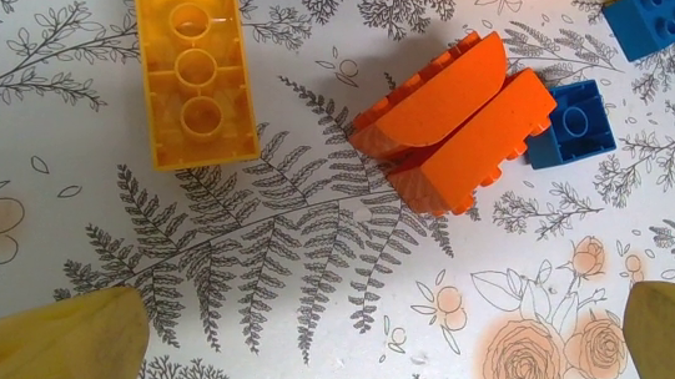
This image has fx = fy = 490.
Query: If this image were projected onto a thin screen and watched from in front of the screen, would the yellow lego near [196, 70] appear to the left or right of the small blue lego near [573, 125]?
[A] left
[B] right
Result: [A] left
Query: Of right or left, which half of the picture lacks the yellow lego near [196, 70]?
[A] left
[B] right
Result: [B] right
Query: Where should a robot be, left or right of the small blue lego near [573, 125], to pull it away from the side edge of the picture it's nearest?
[A] right
[B] left
Result: [B] left
